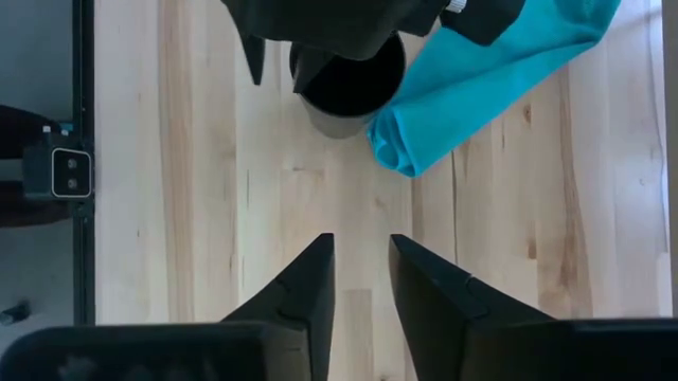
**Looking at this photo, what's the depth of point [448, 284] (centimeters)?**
roughly 7.4 cm

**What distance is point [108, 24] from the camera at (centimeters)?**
roughly 34.8 cm

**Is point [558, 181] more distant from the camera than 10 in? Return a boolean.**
true

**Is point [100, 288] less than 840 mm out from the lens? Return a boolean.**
true

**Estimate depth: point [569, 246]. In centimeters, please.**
roughly 36.4 cm

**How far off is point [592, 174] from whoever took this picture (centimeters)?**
roughly 36.7 cm

